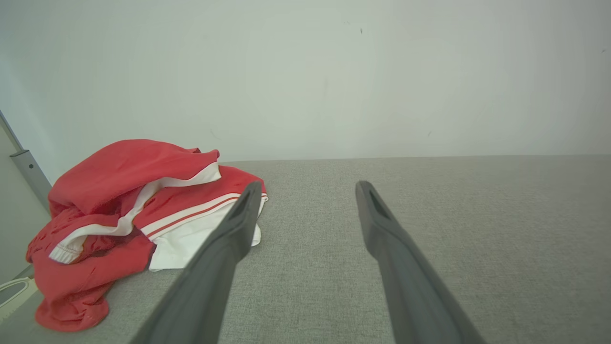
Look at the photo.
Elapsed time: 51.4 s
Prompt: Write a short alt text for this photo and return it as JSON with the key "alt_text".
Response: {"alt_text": "A crumpled red and white garment on a grey surface, seen past two gripper fingers"}

Prompt: Which is further into the scene, the spot at pixel (126,263) or the spot at pixel (503,85)?
Response: I think the spot at pixel (503,85).

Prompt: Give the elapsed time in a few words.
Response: 51.4 s

Prompt: Need depth of the spot at pixel (368,81) from the camera. Answer in millimetres.
Response: 564mm from the camera.

Prompt: Under 100mm from the camera, the garment at (129,200)?
Response: No

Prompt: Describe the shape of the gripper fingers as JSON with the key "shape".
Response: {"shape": "long and tapered, narrowing towards rounded tips"}

Prompt: Based on this photo, what's the distance between the spot at pixel (224,227) and the garment at (129,200) (millimetres)?
Response: Estimated: 262mm.

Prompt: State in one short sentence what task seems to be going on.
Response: The robot seems to be about to pick up or fold a piece of clothing.

